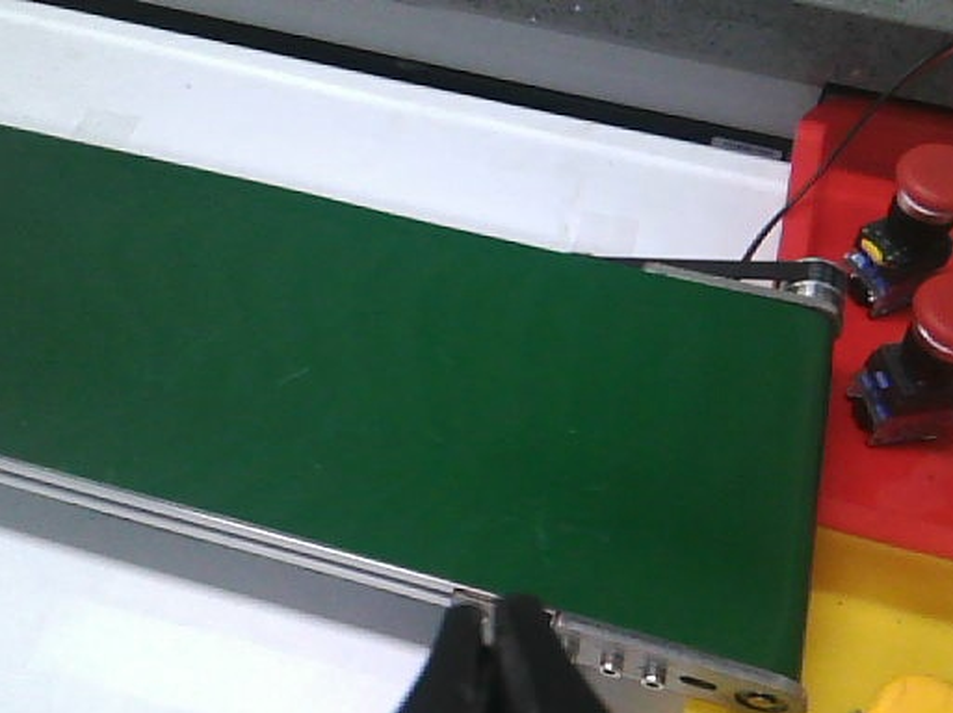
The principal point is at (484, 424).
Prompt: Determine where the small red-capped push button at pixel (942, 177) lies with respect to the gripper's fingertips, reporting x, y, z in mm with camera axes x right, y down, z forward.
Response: [190, -136, 272]

